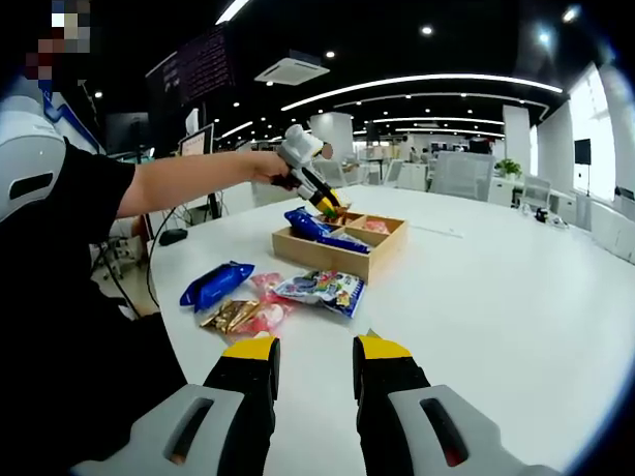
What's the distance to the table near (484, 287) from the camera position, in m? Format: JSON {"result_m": 0.256}
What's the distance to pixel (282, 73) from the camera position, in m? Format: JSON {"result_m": 2.699}
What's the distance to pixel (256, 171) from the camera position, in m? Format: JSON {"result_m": 0.420}
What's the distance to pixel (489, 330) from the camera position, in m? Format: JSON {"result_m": 0.179}
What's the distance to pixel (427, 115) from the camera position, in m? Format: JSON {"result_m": 4.675}
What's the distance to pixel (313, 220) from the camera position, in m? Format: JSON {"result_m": 0.425}
